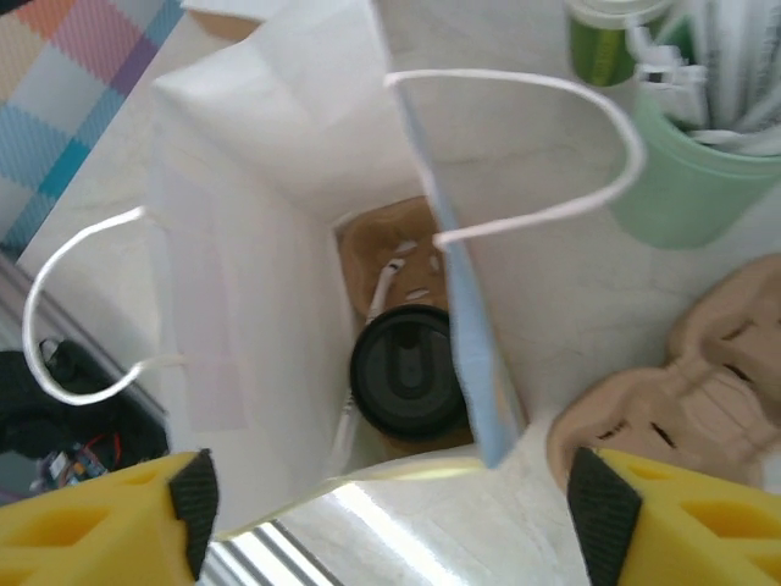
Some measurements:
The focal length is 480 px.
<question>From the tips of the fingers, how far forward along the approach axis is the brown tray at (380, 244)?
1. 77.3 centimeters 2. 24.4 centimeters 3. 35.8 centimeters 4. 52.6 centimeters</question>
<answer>3</answer>
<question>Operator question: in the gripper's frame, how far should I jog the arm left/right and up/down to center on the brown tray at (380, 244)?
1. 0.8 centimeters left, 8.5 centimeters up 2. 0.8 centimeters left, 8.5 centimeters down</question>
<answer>2</answer>
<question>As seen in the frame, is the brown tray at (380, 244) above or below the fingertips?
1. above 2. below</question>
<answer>1</answer>
